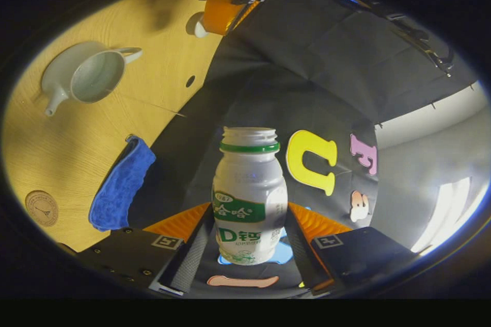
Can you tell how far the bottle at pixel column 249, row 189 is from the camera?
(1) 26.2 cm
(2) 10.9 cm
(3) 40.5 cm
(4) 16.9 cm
(2) 10.9 cm
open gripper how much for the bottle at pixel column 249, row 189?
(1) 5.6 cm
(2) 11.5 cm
(1) 5.6 cm
